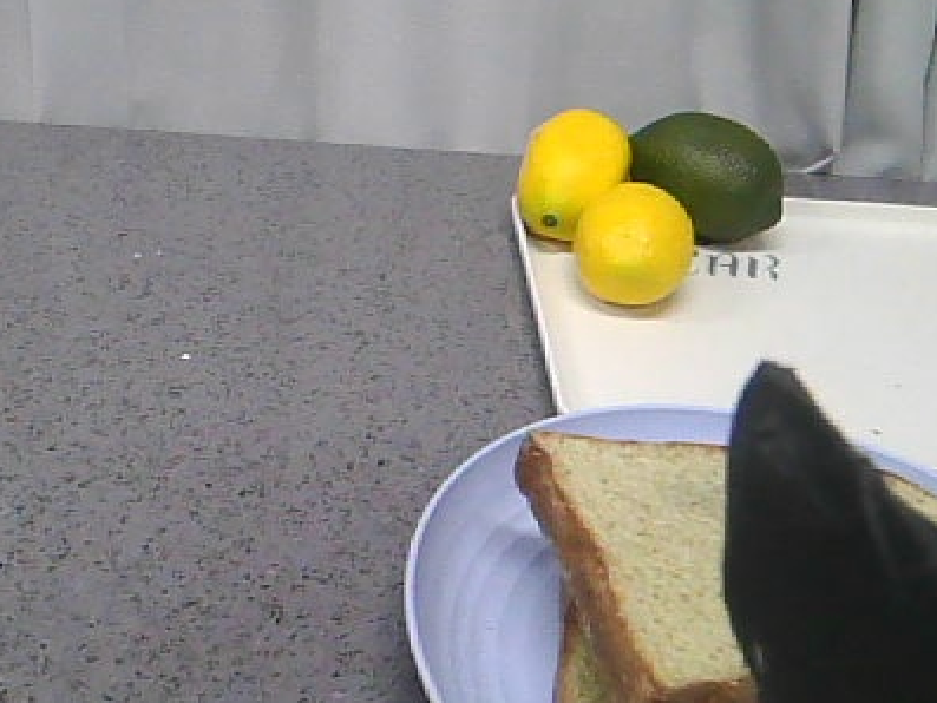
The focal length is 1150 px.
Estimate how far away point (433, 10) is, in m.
0.733
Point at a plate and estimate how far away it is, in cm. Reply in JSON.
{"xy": [482, 572], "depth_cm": 39.1}
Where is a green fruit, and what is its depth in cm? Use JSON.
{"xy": [697, 154], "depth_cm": 62.6}
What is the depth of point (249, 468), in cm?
44.8
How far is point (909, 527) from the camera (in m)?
0.080
